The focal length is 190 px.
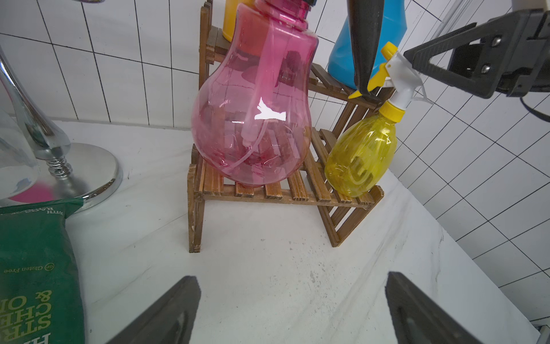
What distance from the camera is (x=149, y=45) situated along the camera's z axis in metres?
0.392

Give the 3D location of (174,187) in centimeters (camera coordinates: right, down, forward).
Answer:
(-22.0, 2.7, 38.7)

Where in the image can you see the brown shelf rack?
(268, 193)

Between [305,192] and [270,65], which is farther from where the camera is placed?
[305,192]

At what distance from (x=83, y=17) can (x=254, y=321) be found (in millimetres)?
550

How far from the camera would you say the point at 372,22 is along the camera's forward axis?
167 millimetres

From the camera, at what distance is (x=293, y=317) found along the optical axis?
0.305 m

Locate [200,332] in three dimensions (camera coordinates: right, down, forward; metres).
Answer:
(-0.111, 0.197, 0.255)

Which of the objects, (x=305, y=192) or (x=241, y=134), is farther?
(x=305, y=192)

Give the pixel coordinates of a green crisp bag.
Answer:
[36,268]

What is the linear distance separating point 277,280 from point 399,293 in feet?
0.946

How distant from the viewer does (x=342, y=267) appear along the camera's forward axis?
397mm

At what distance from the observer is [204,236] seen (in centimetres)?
33.9

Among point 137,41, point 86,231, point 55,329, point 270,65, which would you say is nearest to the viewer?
point 270,65

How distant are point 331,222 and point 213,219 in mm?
253

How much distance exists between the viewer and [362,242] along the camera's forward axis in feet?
1.516

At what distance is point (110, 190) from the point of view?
1.084ft

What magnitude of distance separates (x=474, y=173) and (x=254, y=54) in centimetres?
74.0

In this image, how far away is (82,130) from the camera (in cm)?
40.5

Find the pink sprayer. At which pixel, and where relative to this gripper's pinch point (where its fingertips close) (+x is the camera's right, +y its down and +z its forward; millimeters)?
(253,118), offset (-31, -102, 100)
